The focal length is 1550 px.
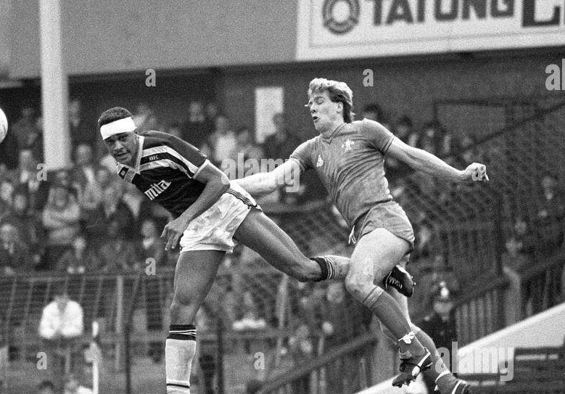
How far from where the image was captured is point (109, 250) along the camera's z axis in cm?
2009

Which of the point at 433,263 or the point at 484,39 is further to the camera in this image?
the point at 484,39

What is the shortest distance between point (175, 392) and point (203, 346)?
7493mm

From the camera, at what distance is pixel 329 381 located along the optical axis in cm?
1854

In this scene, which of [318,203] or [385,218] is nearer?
[385,218]

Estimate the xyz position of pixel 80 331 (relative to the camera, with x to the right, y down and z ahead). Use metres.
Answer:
(-2.40, 1.59, 18.33)

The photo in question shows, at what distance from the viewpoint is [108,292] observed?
729 inches

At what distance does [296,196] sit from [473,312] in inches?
143

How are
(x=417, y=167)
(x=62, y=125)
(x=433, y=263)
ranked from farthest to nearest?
(x=62, y=125)
(x=433, y=263)
(x=417, y=167)

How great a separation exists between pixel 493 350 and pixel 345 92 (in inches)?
316

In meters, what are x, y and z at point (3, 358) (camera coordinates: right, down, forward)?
(-3.33, 1.93, 18.41)

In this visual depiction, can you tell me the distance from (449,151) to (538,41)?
3128 millimetres

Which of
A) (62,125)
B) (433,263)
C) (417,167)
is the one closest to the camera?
(417,167)

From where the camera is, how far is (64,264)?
20.2 m

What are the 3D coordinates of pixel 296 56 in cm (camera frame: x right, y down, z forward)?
(22, -223, 2454)

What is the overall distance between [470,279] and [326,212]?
231 cm

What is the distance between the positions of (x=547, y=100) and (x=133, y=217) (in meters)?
6.13

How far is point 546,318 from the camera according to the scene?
19.1m

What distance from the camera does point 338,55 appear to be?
2401cm

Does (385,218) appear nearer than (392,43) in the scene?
Yes

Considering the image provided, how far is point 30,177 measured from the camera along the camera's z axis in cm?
2192

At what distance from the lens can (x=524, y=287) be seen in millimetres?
19351

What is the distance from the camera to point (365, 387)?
18.7 m
